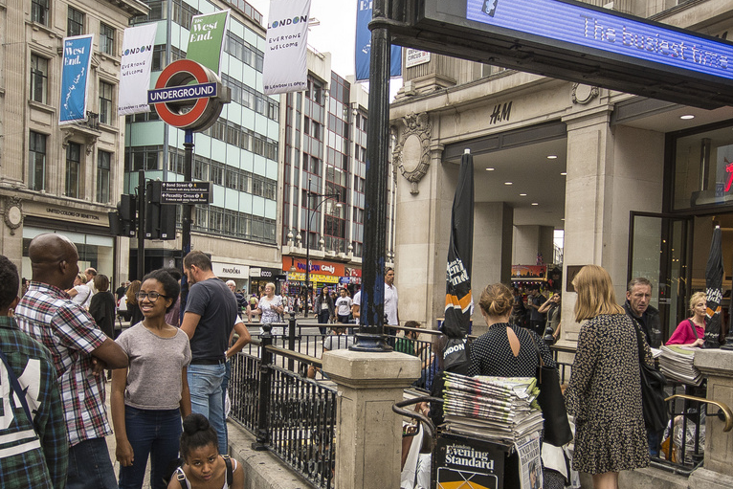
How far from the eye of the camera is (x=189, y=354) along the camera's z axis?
4411 mm

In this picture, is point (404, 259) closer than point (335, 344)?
No

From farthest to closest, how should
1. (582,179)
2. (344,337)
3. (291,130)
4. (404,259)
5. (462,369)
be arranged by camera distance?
(291,130), (404,259), (582,179), (344,337), (462,369)

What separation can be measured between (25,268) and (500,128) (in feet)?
94.6

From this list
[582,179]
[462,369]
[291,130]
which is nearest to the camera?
[462,369]

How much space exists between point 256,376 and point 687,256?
10.7 meters

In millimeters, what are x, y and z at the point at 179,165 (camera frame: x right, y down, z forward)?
(-12722, -5195, 47663)

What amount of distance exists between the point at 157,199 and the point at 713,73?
9236mm

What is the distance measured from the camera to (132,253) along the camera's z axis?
4330 cm

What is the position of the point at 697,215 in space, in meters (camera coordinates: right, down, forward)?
(6.64, -0.52, 14.04)

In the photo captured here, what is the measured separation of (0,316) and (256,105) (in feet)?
187

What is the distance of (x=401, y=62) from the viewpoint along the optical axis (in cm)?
1998

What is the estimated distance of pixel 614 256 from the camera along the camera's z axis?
13861 millimetres

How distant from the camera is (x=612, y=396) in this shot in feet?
14.8

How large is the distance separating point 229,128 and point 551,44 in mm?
50812

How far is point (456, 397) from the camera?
11.5 ft

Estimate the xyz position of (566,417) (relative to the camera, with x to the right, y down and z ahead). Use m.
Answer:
(1.27, 1.11, 4.29)

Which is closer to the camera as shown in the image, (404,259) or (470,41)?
(470,41)

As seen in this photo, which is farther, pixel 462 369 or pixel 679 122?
pixel 679 122

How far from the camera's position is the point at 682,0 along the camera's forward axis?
1380cm

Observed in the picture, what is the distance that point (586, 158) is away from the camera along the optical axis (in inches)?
568

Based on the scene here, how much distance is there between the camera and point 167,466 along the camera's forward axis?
14.4 ft

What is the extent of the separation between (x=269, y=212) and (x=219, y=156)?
28.3 ft
